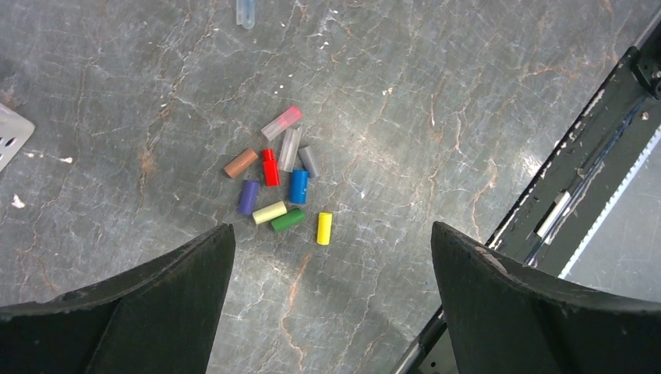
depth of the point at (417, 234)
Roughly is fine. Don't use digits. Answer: Fifteen inches
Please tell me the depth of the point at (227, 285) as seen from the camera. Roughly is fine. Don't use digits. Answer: Five inches
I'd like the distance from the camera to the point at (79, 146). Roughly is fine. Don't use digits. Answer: Eleven inches
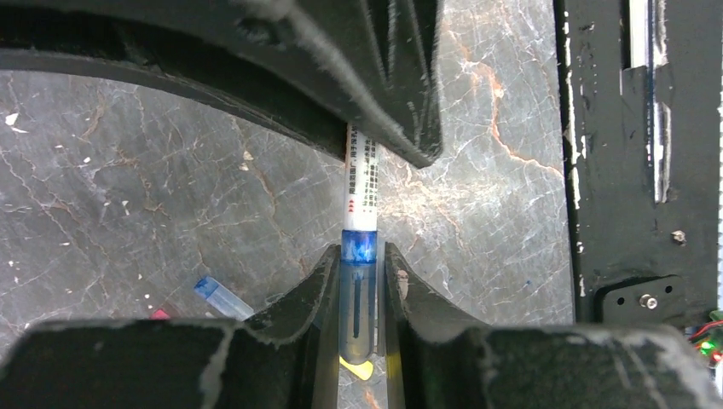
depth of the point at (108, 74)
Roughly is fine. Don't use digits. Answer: Three inches
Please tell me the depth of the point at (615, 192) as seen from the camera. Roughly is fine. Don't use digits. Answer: Ten inches
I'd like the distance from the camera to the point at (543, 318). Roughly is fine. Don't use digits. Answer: Eleven inches
